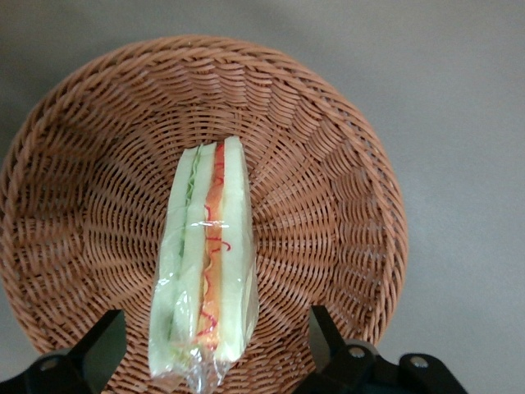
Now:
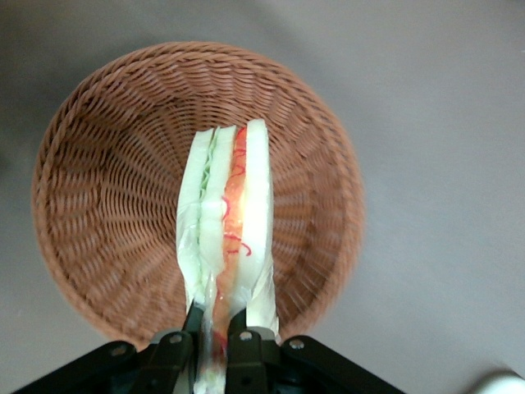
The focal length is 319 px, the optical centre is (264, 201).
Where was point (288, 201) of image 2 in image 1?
[307, 217]
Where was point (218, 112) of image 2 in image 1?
[208, 122]
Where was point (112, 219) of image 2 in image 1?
[101, 265]
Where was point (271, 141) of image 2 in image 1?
[276, 148]
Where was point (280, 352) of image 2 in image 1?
on the gripper
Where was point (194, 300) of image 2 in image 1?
moved
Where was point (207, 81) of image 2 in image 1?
[189, 86]
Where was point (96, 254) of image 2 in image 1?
[87, 309]
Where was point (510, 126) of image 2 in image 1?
out of view
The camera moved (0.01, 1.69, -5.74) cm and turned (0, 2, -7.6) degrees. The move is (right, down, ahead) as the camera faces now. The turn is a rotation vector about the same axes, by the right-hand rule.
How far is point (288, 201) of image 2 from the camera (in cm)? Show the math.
Match in image 1: (307, 217)
Lens distortion: small
Without the rotation = (307, 217) rotated by (0, -2, 7.6) degrees = (293, 222)
Parallax in y = 222 - 201 = 21 px
Pixels from centre = 222 - 201 = 21 px
Depth = (focal length * move down - pixels from centre * move ahead) / parallax = (319 * 1.69 - 21 * (-5.74)) / 21 = (539.11 - (-120.54)) / 21 = 659.65 / 21 = 31.4 cm
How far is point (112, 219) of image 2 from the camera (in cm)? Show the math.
Match in image 1: (101, 265)
Lens distortion: small
Without the rotation = (101, 265) rotated by (0, -2, 7.6) degrees = (79, 243)
Parallax in x = 79 - 112 = -33 px
Pixels from centre = 79 - 264 = -185 px
Depth = (focal length * move right - pixels from centre * move ahead) / parallax = (319 * 0.01 - (-185) * (-5.74)) / (-33) = (3.19 - 1061.9) / (-33) = -1058.71 / (-33) = 32.1 cm
